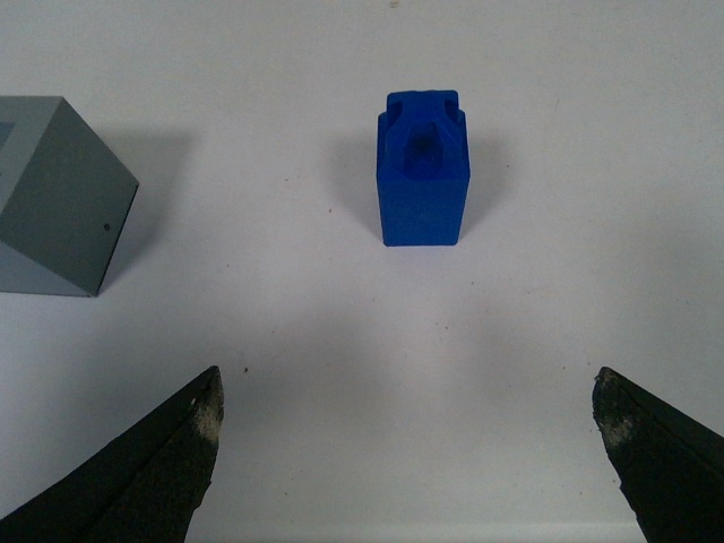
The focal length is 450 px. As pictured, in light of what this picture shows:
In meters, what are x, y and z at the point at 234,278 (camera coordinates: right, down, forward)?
(-0.079, 0.001, 0.277)

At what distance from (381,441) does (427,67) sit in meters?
0.27

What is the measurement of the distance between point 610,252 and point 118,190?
310mm

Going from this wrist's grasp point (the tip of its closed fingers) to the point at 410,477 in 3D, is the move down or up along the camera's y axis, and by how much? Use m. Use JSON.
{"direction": "down", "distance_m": 0.076}

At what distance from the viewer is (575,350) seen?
0.24 m

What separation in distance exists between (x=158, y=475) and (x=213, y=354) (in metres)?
0.19

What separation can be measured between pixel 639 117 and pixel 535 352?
18.6 cm

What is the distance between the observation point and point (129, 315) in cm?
27.3

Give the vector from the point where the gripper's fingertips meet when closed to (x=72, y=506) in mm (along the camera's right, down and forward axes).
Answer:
(-47, 9, -40)

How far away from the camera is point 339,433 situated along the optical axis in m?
0.23

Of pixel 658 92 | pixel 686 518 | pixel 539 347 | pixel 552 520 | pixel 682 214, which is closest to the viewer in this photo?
pixel 686 518

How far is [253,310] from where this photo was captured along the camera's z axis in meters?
0.27

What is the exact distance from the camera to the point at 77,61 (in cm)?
38.1

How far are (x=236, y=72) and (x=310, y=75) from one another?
61 mm

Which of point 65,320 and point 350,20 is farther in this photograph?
point 350,20

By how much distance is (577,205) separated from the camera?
0.28 meters

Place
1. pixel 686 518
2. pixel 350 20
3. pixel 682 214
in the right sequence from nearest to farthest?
1. pixel 686 518
2. pixel 682 214
3. pixel 350 20

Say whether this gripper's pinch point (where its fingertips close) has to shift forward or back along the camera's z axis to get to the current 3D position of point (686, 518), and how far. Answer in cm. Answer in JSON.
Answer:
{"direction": "back", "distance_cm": 2.5}

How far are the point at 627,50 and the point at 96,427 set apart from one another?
430 mm

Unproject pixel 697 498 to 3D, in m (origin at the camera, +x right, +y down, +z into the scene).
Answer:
(0.055, 0.036, 0.073)

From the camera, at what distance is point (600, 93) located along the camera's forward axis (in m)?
0.31

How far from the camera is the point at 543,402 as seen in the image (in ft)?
0.75

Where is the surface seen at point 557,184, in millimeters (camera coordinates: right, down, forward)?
(123, -58, 283)

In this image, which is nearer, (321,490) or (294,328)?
(321,490)

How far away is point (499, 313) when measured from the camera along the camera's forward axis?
25.1 cm

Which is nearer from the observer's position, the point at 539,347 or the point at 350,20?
the point at 539,347

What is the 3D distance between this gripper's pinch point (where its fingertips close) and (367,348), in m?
0.15
